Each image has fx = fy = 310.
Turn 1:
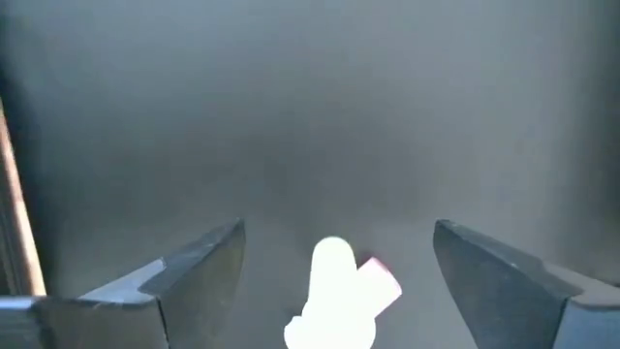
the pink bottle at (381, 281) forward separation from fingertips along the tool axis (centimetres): 5.7
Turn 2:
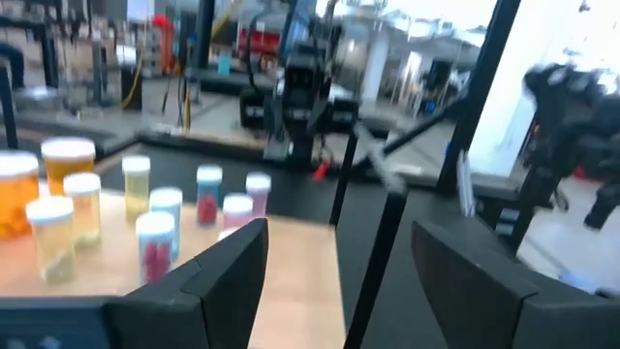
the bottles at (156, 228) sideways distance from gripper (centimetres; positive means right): -12.6
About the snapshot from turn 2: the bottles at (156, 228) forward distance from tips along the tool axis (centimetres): 10.8
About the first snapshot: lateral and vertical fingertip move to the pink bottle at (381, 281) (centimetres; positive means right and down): 3.0, 6.6
